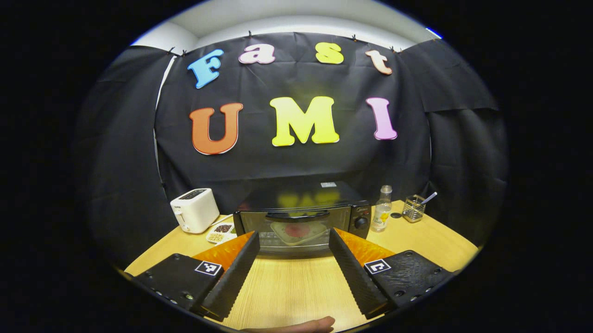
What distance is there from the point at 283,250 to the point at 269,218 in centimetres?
14.3

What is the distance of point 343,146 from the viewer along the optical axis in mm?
747

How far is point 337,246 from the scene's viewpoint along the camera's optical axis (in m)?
0.115

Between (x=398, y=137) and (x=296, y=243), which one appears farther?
(x=398, y=137)

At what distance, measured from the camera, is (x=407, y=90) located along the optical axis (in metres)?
0.681

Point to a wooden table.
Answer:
[296, 282]

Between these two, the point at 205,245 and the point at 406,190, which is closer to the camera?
the point at 205,245

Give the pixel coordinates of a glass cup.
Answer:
(413, 208)

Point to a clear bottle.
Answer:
(383, 208)

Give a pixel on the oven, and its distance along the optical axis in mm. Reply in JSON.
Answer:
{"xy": [301, 217], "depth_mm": 297}

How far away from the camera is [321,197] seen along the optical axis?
1.272 ft

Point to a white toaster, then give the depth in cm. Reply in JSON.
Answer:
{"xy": [195, 209], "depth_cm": 44.1}

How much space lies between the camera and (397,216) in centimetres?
50.5

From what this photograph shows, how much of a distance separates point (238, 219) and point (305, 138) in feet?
1.825

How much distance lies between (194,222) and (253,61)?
974 mm

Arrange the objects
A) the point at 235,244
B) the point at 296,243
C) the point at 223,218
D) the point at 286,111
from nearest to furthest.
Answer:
the point at 235,244
the point at 296,243
the point at 223,218
the point at 286,111

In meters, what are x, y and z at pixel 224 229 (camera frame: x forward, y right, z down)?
(0.497, -0.282, 0.274)

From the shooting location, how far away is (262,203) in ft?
1.216

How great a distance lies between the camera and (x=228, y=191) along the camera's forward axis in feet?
2.353

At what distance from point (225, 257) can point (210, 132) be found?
0.762 meters

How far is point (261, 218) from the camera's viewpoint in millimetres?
326

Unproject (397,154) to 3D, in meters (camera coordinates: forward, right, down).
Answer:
(0.756, 0.631, -0.099)
